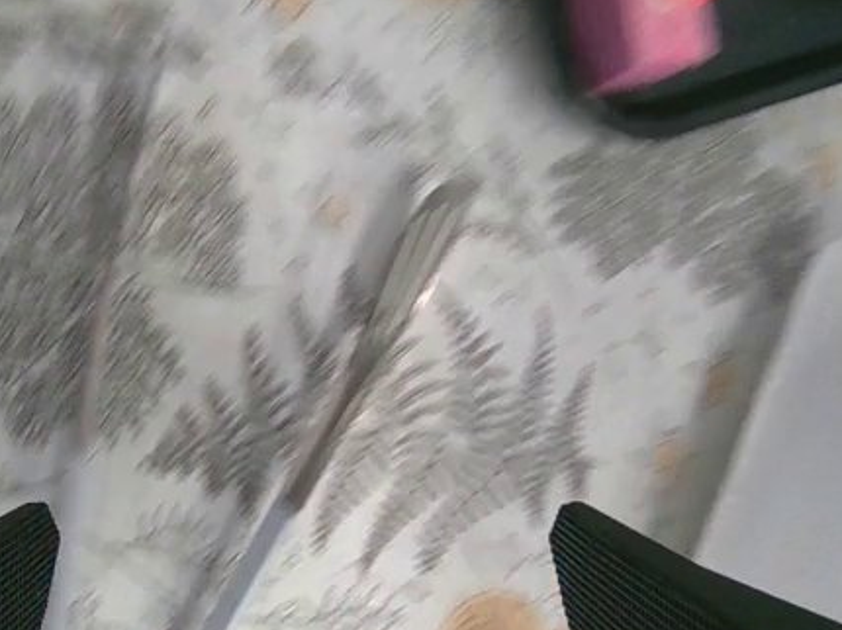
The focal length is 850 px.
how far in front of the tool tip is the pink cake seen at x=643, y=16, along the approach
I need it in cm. 17.3cm
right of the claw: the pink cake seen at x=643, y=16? Yes
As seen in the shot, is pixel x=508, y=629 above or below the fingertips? Below
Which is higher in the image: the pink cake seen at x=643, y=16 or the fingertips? The pink cake seen at x=643, y=16
